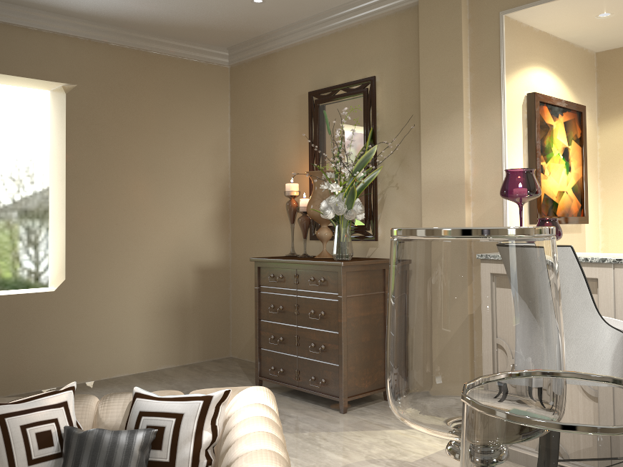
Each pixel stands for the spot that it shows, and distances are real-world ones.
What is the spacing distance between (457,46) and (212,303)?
2657 mm

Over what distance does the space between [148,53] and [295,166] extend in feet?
4.37

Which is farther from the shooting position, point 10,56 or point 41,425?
point 10,56

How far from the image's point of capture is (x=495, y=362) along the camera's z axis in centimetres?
81

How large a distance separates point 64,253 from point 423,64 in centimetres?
255

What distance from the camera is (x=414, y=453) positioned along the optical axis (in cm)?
282

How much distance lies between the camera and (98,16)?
13.4 feet

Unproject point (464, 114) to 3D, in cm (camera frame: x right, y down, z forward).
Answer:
(80, -62, 327)

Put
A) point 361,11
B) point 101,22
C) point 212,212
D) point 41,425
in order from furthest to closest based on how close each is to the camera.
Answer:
point 212,212
point 101,22
point 361,11
point 41,425

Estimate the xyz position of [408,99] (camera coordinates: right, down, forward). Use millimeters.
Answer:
(561, -771, 3610)

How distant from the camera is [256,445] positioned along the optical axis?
1337 millimetres

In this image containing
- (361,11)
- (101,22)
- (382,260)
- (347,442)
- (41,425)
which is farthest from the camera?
(101,22)

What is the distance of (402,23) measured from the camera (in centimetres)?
364

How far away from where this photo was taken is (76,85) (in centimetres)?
414

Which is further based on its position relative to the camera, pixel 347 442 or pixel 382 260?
pixel 382 260

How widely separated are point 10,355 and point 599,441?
395cm

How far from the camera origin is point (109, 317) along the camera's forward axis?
4.31 meters

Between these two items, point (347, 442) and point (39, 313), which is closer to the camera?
point (347, 442)

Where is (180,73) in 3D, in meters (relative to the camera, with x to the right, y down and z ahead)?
(-0.97, -1.18, 4.65)

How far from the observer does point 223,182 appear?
4914 millimetres

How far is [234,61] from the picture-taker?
4848mm

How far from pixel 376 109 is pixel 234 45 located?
156 cm

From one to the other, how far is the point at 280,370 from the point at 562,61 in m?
2.44
